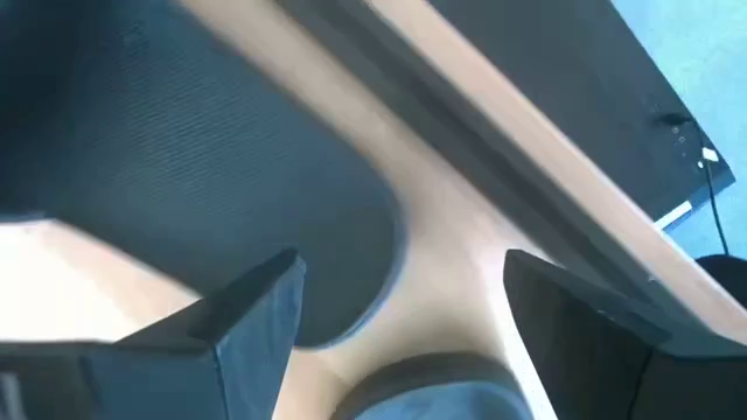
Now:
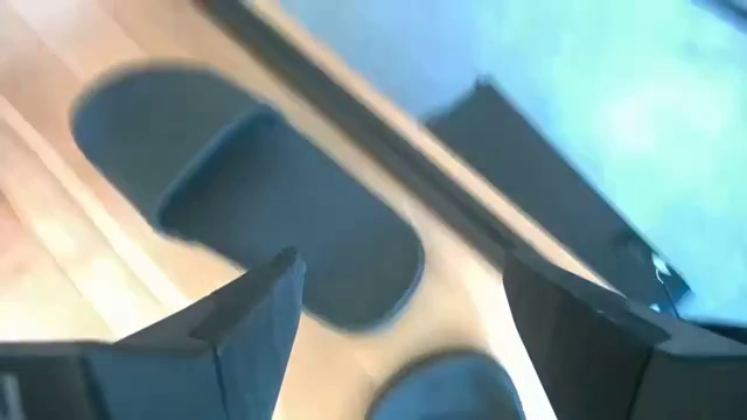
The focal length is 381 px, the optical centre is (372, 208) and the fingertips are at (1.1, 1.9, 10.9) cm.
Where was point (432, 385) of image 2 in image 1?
[418, 393]
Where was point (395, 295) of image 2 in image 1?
[375, 287]
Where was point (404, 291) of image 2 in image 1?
[384, 280]
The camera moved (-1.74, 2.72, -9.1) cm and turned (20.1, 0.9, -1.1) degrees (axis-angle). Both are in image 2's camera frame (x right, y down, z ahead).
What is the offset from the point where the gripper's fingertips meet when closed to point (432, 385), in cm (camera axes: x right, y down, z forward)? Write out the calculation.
In image 1: (418, 393)
Lens distortion: small
With the camera's turn undone = (418, 393) rotated by (-20.1, -0.9, 1.1) degrees = (418, 603)
Parallax in y = 603 − 385 = 218 px
Pixels from centre = 603 − 208 = 395 px
Depth = (focal length × move down − pixels from centre × move ahead) ÷ parallax = (381 × 2.72 − 395 × (-9.1)) ÷ 218 = (1036.32 − (-3594.5)) ÷ 218 = 4630.82 ÷ 218 = 21.2 cm
Right of the camera = (x − centre x) × depth ÷ focal length = (432 − 372) × 21.2 ÷ 381 = 3.3 cm
Down from the camera = (y − centre y) × depth ÷ focal length = (385 − 208) × 21.2 ÷ 381 = 9.8 cm
From the fingertips = (right, down, depth) − fingertips = (3.3, 9.8, 21.2) − (1.1, 1.9, 10.9) = (2.2, 7.9, 10.3) cm
Is that point where the fingertips would close? no
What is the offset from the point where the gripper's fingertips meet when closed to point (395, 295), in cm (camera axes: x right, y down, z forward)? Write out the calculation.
In image 1: (375, 287)
Lens distortion: small
With the camera's turn undone = (375, 287) rotated by (-20.1, -0.9, 1.1) degrees = (366, 444)
Parallax in y = 444 − 295 = 149 px
Pixels from centre = 444 − 208 = 236 px
Depth = (focal length × move down − pixels from centre × move ahead) ÷ parallax = (381 × 2.72 − 236 × (-9.1)) ÷ 149 = (1036.32 − (-2147.6)) ÷ 149 = 3183.92 ÷ 149 = 21.4 cm
Right of the camera = (x − centre x) × depth ÷ focal length = (395 − 372) × 21.4 ÷ 381 = 1.3 cm
Down from the camera = (y − centre y) × depth ÷ focal length = (295 − 208) × 21.4 ÷ 381 = 4.9 cm
From the fingertips = (right, down, depth) − fingertips = (1.3, 4.9, 21.4) − (1.1, 1.9, 10.9) = (0.2, 3.0, 10.5) cm
Is that point where the fingertips would close? no
